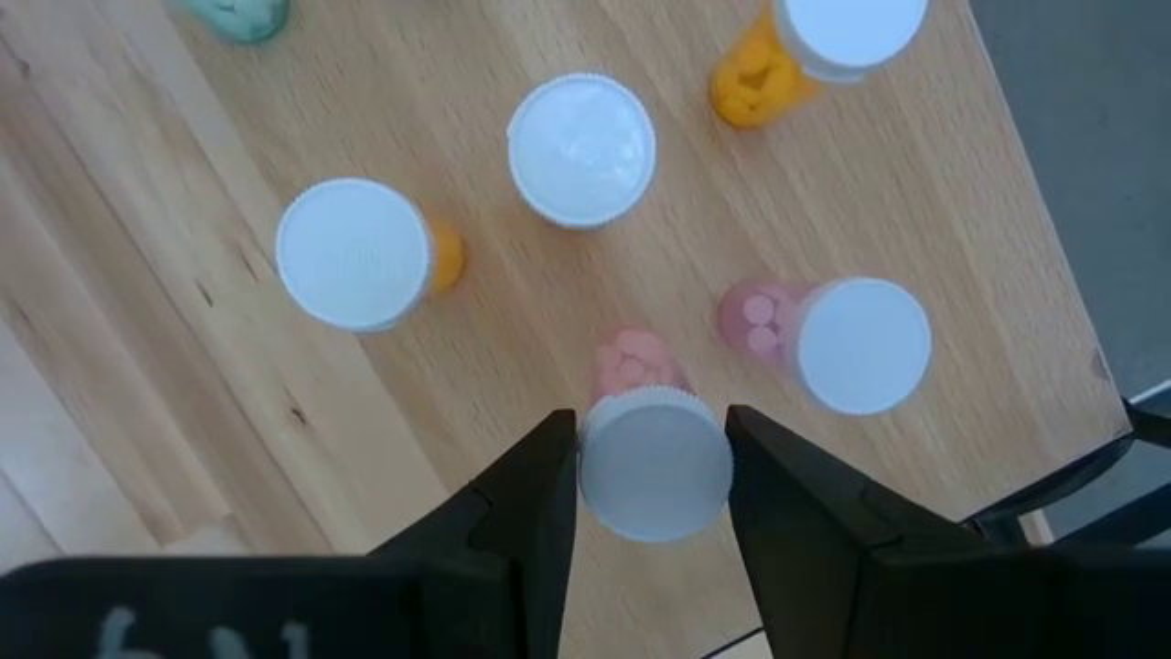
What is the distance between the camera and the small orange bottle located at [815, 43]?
I'd estimate 4.1 in.
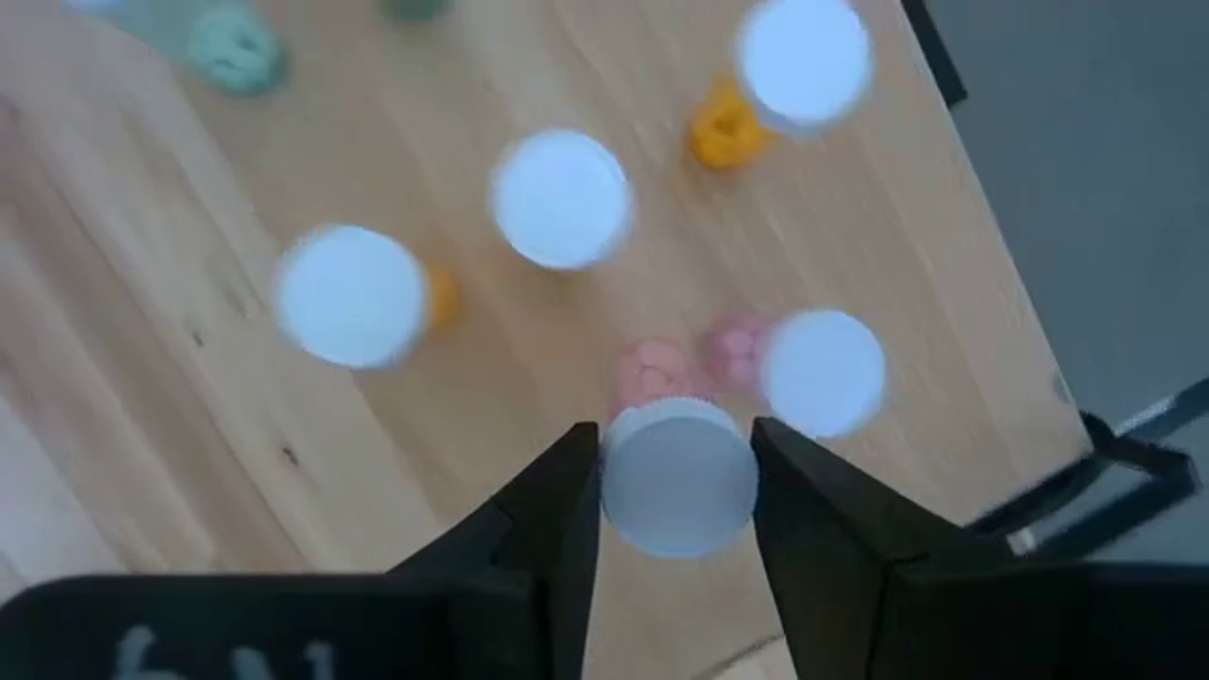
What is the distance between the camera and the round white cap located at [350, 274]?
I'd estimate 4.5 in.
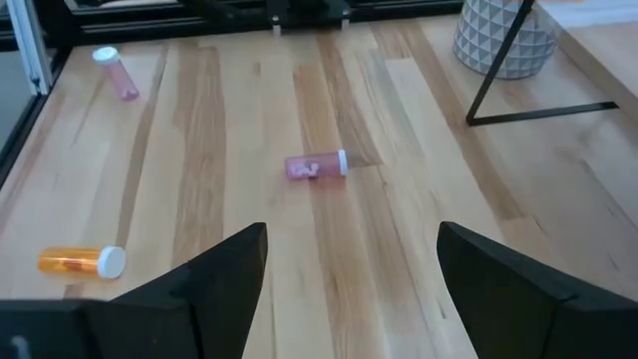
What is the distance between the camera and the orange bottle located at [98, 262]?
I'd estimate 10.6 in.
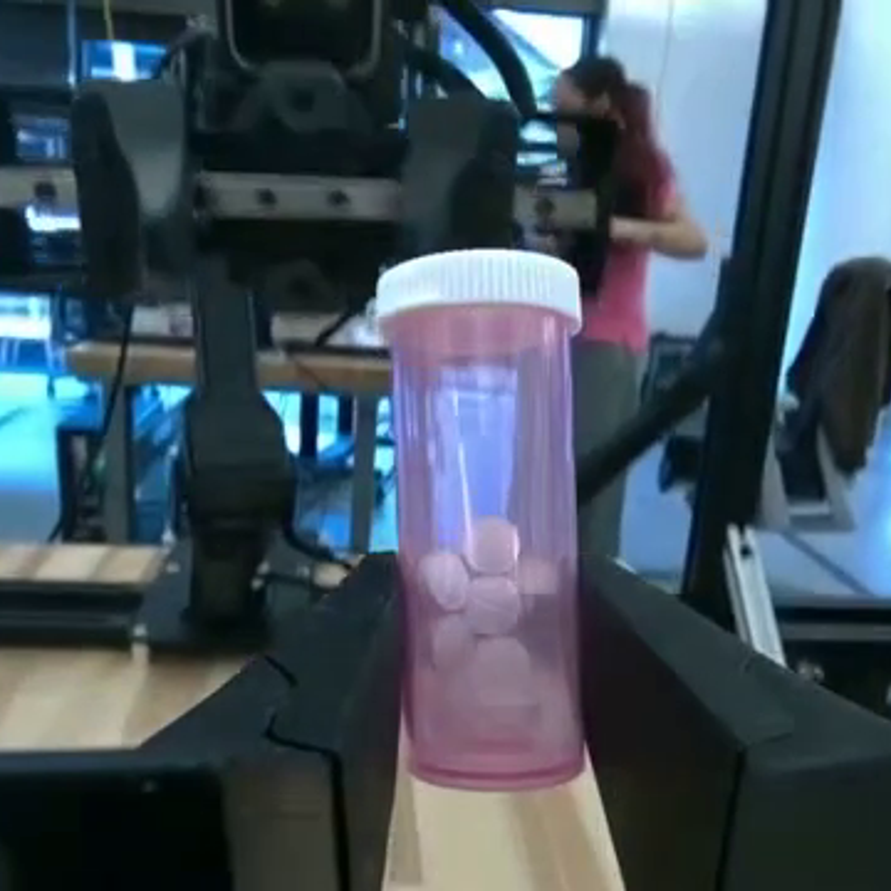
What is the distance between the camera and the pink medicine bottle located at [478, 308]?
I'd estimate 3.8 in.
